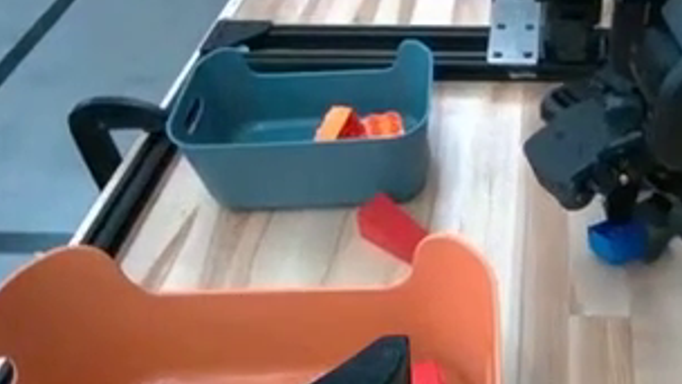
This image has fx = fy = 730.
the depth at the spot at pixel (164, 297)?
Estimated at 47.5 centimetres.
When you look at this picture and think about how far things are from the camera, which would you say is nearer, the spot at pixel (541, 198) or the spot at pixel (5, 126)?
the spot at pixel (541, 198)
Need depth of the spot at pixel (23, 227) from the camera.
Roughly 202.5 centimetres from the viewpoint.
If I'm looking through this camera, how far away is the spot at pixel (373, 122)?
The camera is 66.8 centimetres from the spot at pixel (373, 122).
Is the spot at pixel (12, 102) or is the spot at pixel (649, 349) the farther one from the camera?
Looks like the spot at pixel (12, 102).
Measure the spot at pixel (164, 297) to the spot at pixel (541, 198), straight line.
Roughly 30.1 centimetres.
